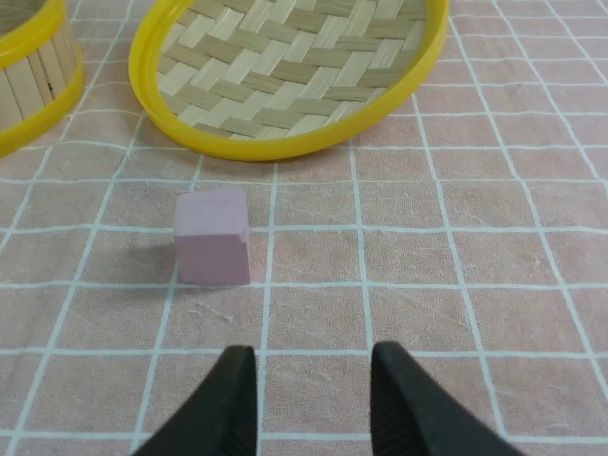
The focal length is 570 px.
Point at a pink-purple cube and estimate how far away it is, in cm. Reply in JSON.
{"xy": [213, 237], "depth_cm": 26.8}
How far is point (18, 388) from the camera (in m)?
0.251
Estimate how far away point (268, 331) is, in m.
0.270
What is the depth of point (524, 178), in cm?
34.7
